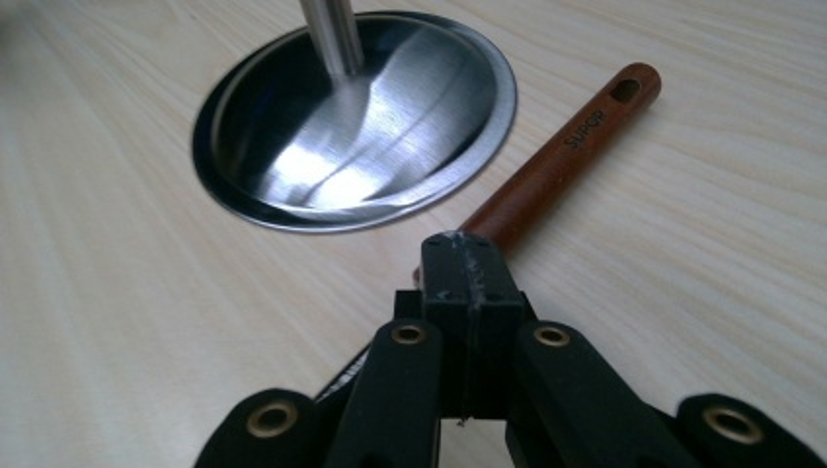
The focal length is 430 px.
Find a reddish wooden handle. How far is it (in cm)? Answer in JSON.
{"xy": [564, 147], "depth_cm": 14.7}
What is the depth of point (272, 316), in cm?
13.9
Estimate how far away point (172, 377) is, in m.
0.13
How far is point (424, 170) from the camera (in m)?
0.17
